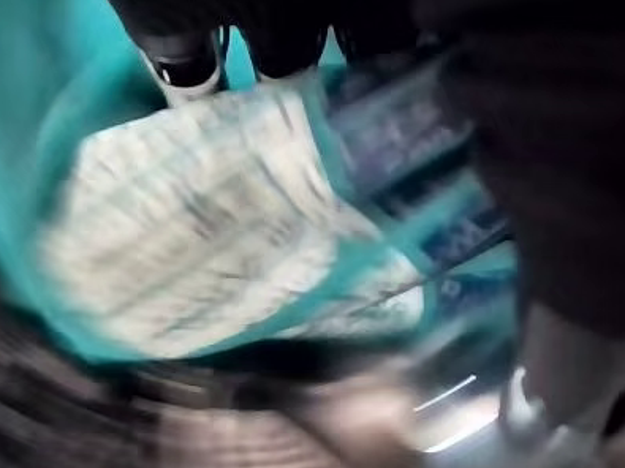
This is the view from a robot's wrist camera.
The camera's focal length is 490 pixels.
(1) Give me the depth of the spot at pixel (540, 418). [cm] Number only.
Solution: 9.3
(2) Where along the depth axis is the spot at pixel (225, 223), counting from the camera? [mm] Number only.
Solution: 128
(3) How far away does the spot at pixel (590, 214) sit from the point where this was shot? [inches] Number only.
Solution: 2.3
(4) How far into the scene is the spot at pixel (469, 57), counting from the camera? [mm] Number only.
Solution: 61
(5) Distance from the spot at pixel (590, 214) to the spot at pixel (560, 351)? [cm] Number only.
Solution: 3.0
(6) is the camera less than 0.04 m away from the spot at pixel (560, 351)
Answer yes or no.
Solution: No.
